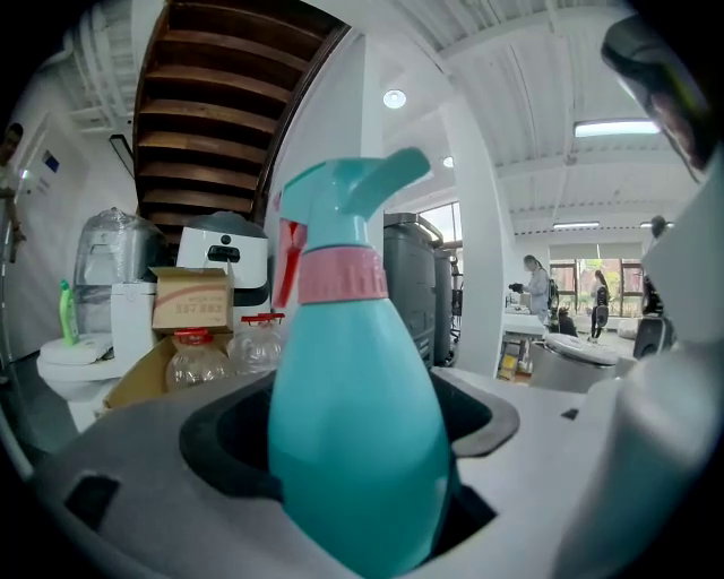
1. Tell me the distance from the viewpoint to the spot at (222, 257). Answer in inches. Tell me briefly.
28.0in, roughly.
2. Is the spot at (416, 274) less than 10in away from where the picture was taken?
no
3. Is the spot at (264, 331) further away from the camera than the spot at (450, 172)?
no
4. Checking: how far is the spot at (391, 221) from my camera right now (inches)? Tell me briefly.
Around 27.3in.
